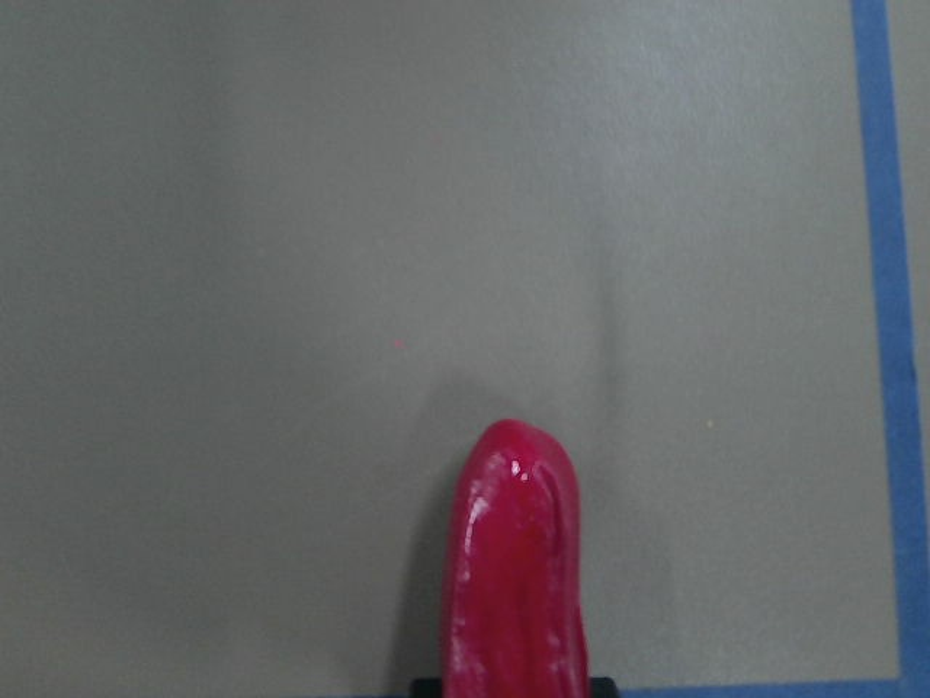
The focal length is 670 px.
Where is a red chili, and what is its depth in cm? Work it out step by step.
Pixel: (512, 604)
Edge pixels: (446, 559), (579, 559)
Size in the image = 579 - 446 = 133 px
Physical size ≈ 2.9 cm
Distance from the camera = focal length · physical size / size in the image = 670 · 2.9 / 133 = 14.6 cm
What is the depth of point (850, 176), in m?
0.179
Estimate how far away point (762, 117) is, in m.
0.179
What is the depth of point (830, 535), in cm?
17.2
